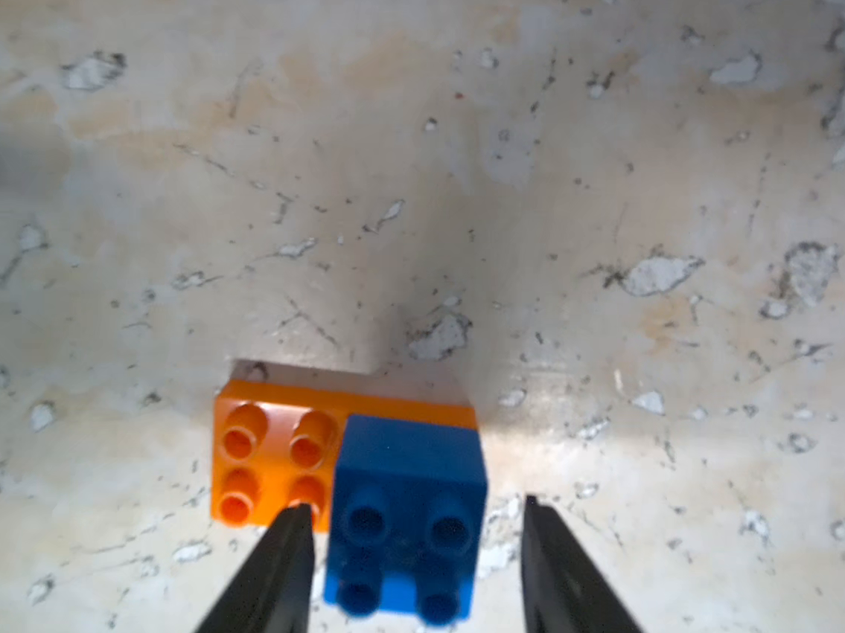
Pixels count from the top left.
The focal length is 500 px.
1. The gripper should point straight at the small blue square plastic brick @ (x=407, y=487). How far must it move in each in-plane direction?
right: 0.2cm and up: 1.1cm
2. How far forward until the jaws are level with the orange oblong plastic brick @ (x=267, y=457)?
2.0cm
3. I want to know how far the small blue square plastic brick @ (x=407, y=487) is from the camera.
[A] 4.1cm
[B] 6.1cm
[C] 9.2cm
C
4. In which lateral direction, left or right, does the orange oblong plastic brick @ (x=267, y=457) sit relative to the gripper?
[A] right
[B] left
B
